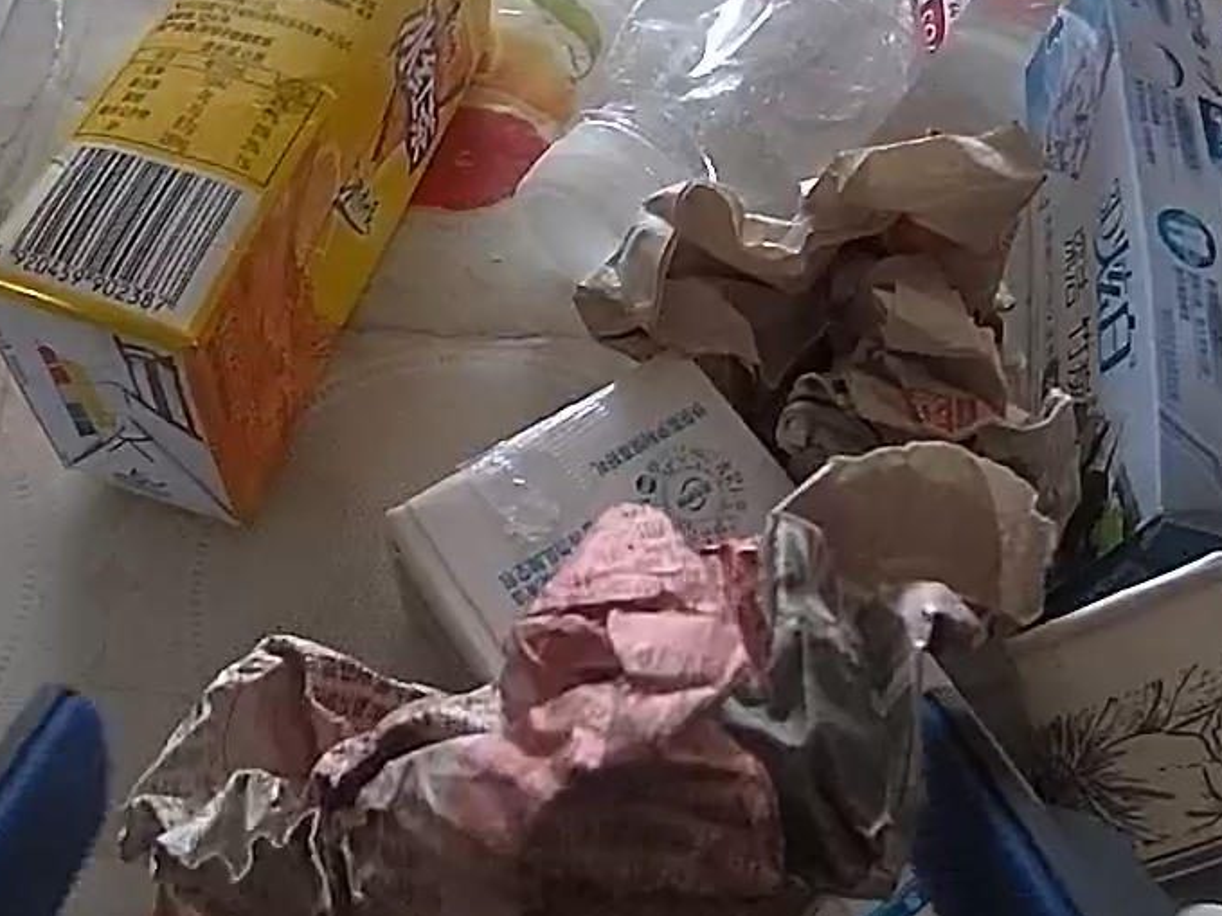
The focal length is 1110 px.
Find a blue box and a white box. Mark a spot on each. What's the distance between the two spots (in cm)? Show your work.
Blue box: pixel (1152, 283), depth ≈ 16.2 cm
White box: pixel (654, 438), depth ≈ 15.2 cm
Offset across the image ≈ 9.1 cm
Depth offset = 16.2 − 15.2 = 1.0 cm
Distance = √(offset across the image² + depth offset²) = √(9.1² + 1.0²) = 9.2 cm
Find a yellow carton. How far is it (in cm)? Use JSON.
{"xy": [162, 299], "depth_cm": 13.7}
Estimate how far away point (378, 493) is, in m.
0.188
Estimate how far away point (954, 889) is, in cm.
8.9
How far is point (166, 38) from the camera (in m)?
0.160
